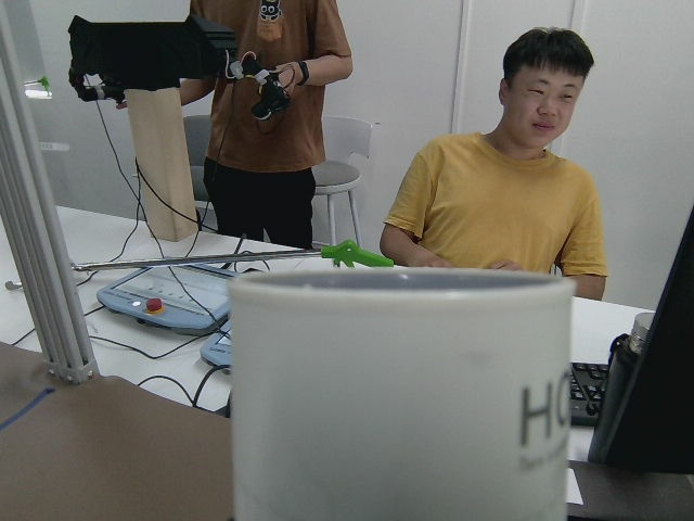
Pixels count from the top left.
Input: What's the range from the camera to the spot at pixel column 304, row 210? Round it. Say it as you would aloud.
Output: One hundred seventy-seven centimetres.
Input: Would you say the spot at pixel column 182, row 312 is behind the spot at pixel column 405, row 34, depth-wise, from the camera's view? True or false?
Output: False.
Input: Could you estimate how far the spot at pixel column 669, row 25 is from the camera? Round it. Say it as you would aloud.
Output: One hundred eighty-four centimetres.
Input: depth from camera for the spot at pixel column 378, row 122
Round it. Say it as you would aloud.
Output: Two hundred thirty-six centimetres.
Input: Which one is more distant from the lens: the spot at pixel column 209, row 240 or the spot at pixel column 676, row 319?
Output: The spot at pixel column 209, row 240.
